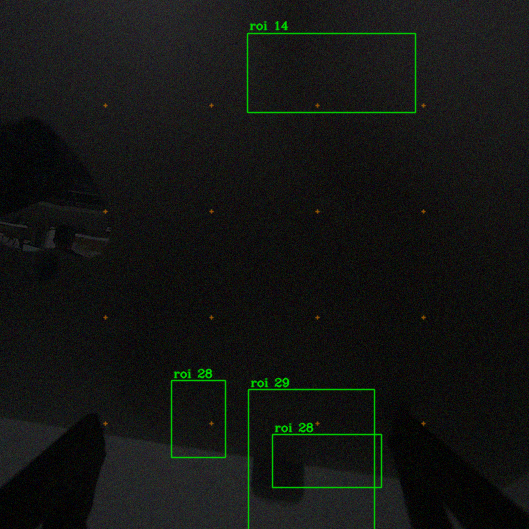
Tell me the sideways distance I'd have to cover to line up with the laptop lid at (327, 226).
Right 1.6cm.
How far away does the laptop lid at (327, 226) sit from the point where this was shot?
Approx. 6.2cm.
